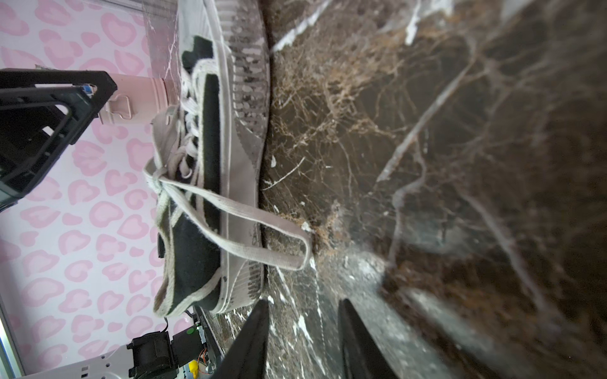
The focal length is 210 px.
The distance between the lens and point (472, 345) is 3 inches.
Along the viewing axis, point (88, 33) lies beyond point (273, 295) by 14 inches.
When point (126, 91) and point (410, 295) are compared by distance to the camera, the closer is point (410, 295).
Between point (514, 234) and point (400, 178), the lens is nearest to point (514, 234).
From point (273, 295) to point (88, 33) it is 31 inches.
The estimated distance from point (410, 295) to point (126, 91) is 21 inches.
